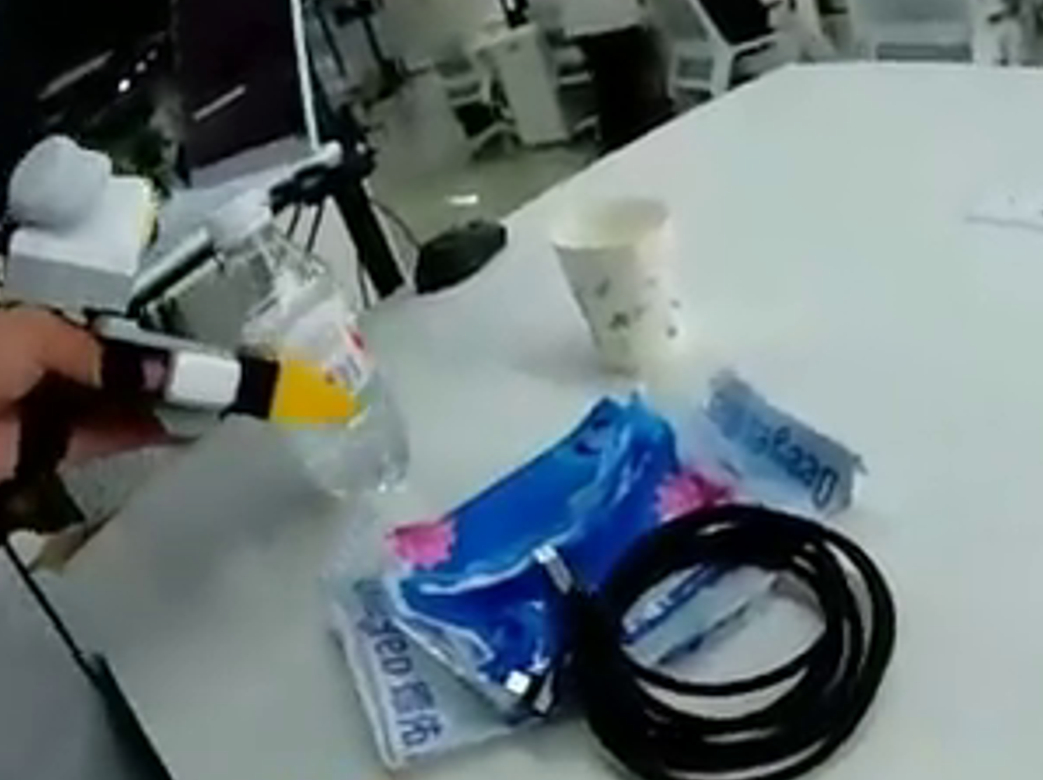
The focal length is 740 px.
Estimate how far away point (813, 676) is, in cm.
22.2
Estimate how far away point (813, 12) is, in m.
3.09
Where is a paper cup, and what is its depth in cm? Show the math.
Position in the image: (628, 306)
Edge pixels: (575, 298), (674, 273)
Apparent size = sqrt((674 - 575)^2 + (298 - 273)^2) = 102 px
Actual size ≈ 5.4 cm
Depth = focal length * actual size / apparent size = 740 * 5.4 / 102 = 39.2 cm
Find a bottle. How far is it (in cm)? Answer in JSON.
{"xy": [292, 306], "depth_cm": 31.4}
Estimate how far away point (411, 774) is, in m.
0.24
